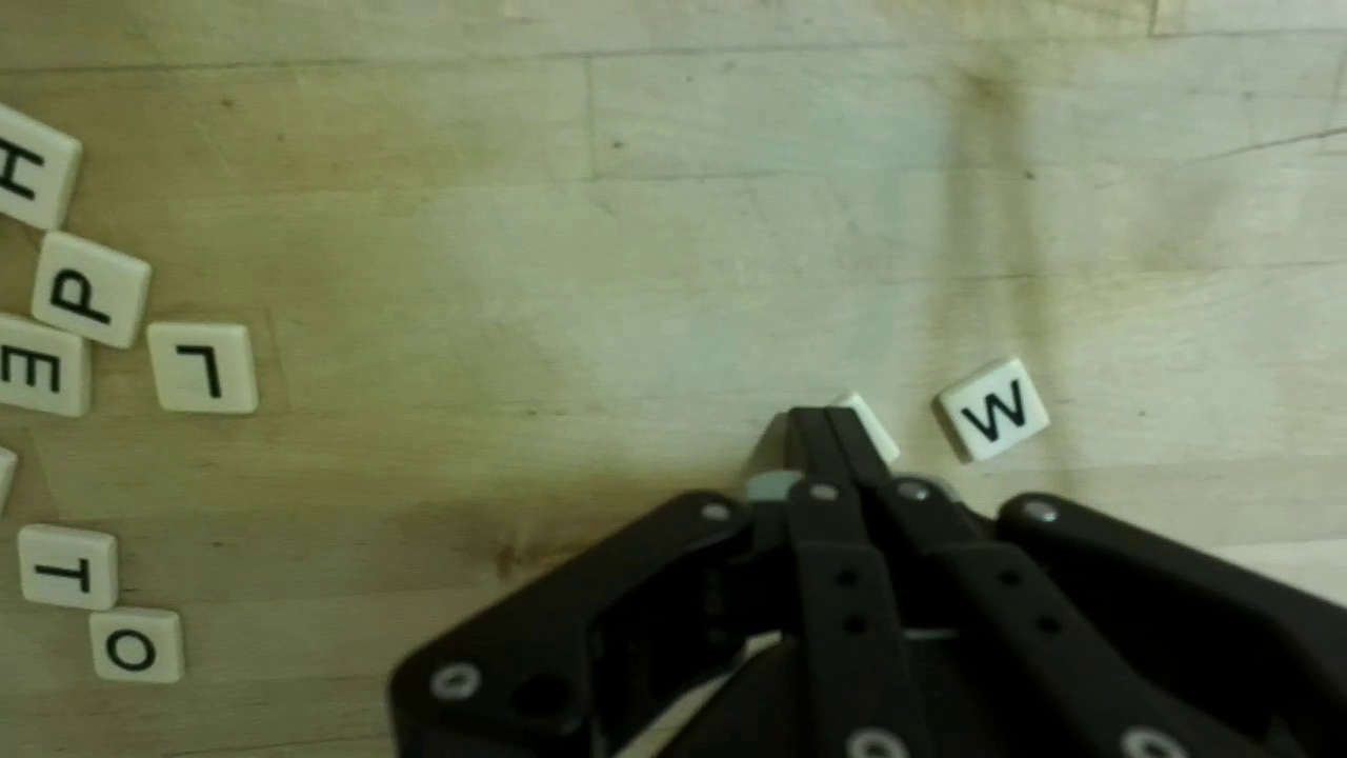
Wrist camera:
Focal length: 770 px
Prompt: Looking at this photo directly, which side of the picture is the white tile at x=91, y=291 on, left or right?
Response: left

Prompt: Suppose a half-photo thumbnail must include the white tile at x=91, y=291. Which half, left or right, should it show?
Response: left

